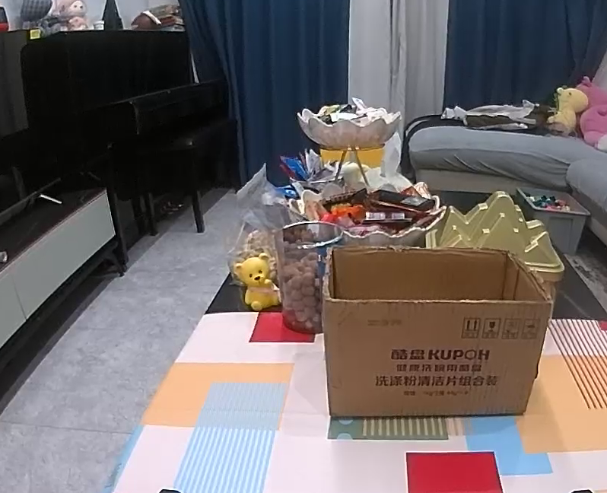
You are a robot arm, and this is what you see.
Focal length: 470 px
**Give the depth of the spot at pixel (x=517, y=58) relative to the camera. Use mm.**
The depth is 2554 millimetres.

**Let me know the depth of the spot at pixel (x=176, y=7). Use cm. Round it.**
Its depth is about 269 centimetres.

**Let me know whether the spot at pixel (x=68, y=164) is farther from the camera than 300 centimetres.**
no

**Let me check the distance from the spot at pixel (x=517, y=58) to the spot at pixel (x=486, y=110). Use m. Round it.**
The distance is about 0.59 metres.

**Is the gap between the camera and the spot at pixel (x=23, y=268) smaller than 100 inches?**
yes

